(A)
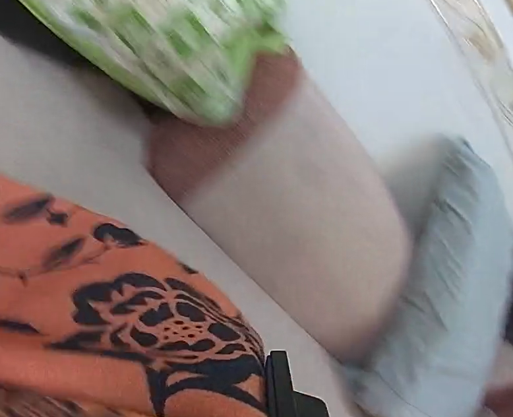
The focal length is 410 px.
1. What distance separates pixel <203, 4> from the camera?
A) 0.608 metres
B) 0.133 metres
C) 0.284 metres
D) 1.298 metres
C)
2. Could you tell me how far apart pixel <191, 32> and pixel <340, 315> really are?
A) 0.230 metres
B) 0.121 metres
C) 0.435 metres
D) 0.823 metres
C)
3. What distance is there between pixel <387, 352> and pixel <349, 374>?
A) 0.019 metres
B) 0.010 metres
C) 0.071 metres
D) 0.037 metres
C)
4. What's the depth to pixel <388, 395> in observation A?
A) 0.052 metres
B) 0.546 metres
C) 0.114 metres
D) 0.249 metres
B)
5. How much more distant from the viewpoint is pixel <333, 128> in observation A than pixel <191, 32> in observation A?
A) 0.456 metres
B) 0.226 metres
B)
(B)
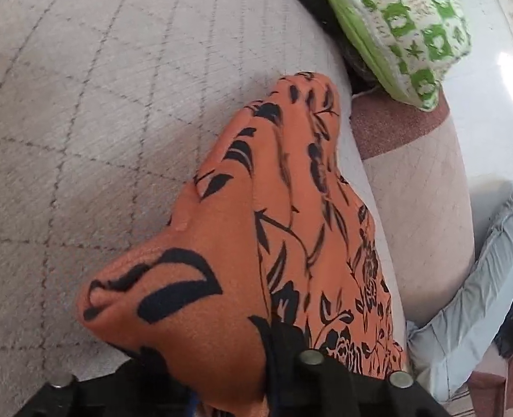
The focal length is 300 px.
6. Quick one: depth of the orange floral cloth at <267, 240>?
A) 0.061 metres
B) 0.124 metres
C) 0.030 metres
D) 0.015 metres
B)
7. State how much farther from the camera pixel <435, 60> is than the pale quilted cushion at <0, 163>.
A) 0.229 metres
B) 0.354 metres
A)
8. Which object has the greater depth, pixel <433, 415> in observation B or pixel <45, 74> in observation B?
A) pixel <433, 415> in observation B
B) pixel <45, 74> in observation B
B)
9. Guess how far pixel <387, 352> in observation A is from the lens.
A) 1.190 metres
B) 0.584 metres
B)
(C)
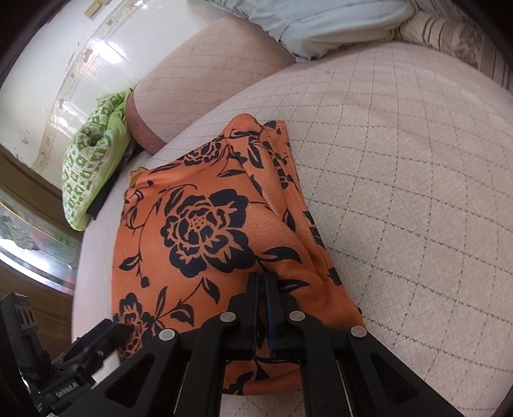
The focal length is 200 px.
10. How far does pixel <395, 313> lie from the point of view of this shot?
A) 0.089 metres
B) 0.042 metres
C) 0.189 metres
A)
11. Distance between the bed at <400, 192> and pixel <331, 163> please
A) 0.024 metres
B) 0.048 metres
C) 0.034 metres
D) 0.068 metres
D)
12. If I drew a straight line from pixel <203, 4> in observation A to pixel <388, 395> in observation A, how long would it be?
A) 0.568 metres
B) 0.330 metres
A)
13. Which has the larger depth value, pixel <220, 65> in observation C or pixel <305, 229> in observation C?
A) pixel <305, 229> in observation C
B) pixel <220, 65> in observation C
B)
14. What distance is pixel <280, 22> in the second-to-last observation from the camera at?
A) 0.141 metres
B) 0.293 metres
B)
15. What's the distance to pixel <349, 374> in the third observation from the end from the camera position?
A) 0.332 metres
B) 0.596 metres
B)
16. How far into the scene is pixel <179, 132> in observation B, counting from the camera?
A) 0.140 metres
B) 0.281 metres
A)
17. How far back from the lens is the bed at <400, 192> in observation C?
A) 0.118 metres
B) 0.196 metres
A)
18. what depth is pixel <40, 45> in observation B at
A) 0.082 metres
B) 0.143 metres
A)
